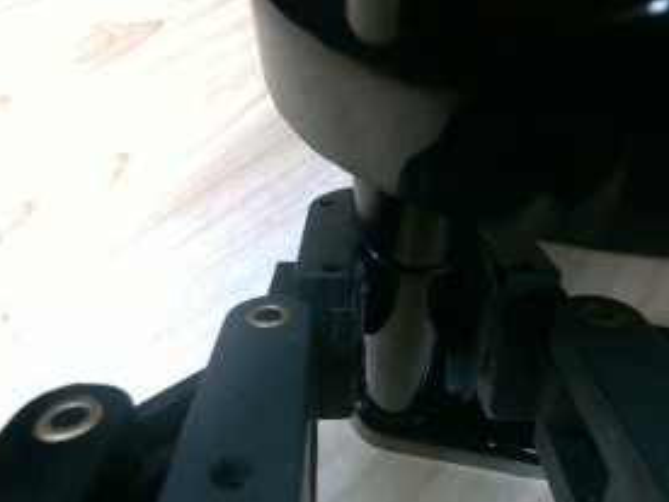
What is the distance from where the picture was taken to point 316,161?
0.586 feet

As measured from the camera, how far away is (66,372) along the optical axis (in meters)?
0.142

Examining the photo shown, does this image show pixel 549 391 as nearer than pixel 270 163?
Yes

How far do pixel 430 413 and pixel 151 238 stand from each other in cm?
10.2

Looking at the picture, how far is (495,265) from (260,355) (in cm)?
4.0

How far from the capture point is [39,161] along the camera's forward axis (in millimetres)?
185

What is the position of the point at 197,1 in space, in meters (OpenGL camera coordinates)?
(-0.060, 0.111, -0.235)

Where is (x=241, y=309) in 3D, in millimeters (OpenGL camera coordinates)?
(-14, -9, -80)

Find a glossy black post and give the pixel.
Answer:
(398, 360)

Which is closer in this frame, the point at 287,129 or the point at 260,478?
the point at 260,478

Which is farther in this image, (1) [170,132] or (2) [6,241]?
(1) [170,132]

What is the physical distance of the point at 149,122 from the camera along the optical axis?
193 mm

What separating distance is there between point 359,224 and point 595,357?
0.144ft

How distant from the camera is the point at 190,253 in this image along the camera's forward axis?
6.33 inches

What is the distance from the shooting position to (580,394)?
65 mm

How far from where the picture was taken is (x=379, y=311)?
0.308 ft

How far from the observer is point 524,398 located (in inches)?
3.33
